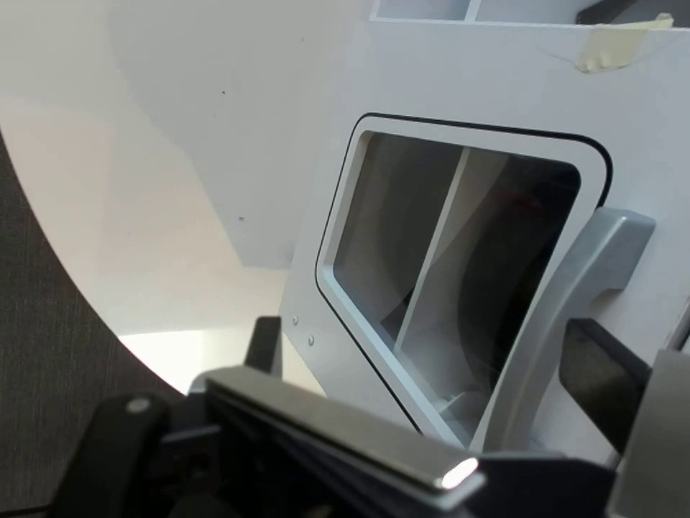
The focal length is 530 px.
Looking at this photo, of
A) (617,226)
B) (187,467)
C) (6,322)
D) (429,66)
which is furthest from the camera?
(6,322)

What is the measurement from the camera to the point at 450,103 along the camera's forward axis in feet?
0.947

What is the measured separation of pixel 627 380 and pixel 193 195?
1.280 feet

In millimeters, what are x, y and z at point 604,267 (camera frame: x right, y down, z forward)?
(92, 3, 190)

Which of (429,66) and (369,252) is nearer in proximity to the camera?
(429,66)

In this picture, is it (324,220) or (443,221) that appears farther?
(324,220)

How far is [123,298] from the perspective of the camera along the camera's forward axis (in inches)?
18.23

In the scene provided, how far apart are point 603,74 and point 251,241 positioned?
13.52 inches

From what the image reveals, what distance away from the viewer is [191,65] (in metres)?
0.409

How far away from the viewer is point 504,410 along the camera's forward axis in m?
0.208

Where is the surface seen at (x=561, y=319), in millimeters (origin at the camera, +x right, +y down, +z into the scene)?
(78, 22, 194)

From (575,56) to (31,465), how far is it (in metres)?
1.628

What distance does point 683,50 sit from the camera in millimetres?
188

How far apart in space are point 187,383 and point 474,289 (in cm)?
34.1

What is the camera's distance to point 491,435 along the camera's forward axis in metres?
0.216

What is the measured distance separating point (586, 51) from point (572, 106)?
0.073 ft

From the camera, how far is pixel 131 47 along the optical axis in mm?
386

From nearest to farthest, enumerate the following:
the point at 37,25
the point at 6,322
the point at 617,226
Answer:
the point at 617,226 < the point at 37,25 < the point at 6,322

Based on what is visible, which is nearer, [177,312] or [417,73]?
[417,73]

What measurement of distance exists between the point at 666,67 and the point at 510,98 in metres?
0.070

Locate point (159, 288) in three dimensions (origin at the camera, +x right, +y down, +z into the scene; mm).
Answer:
(-169, 27, 473)

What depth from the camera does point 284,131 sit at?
46.2 cm

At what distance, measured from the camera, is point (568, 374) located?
15.6 cm
